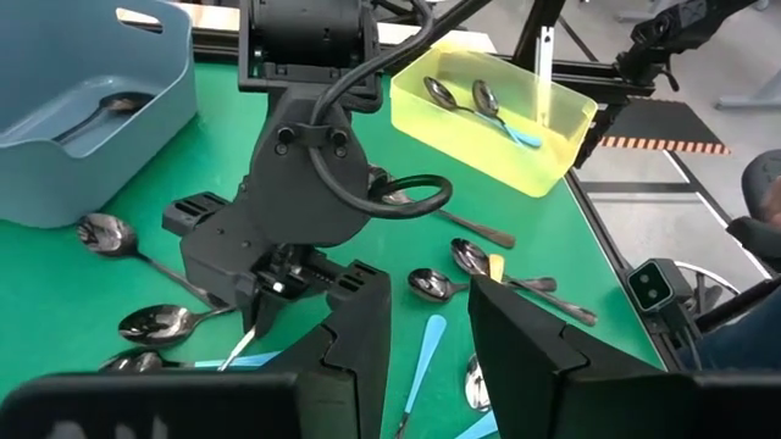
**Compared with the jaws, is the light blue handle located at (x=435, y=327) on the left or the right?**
right

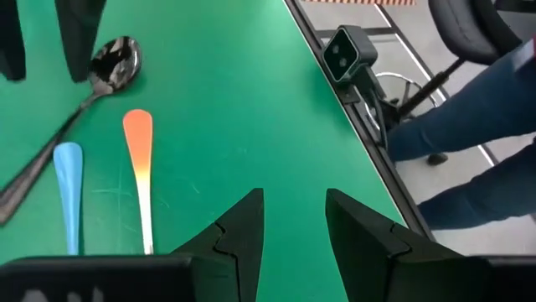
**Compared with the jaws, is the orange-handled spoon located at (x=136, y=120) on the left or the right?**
left

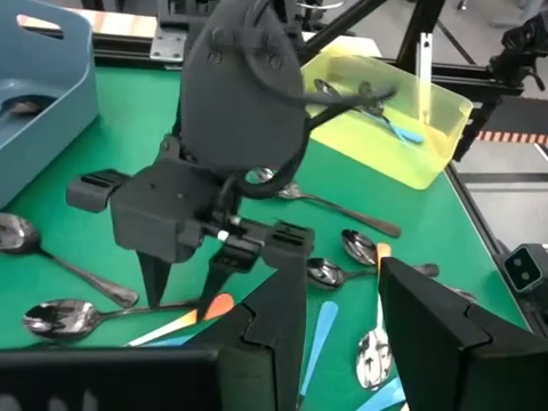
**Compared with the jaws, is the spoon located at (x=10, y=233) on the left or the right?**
left

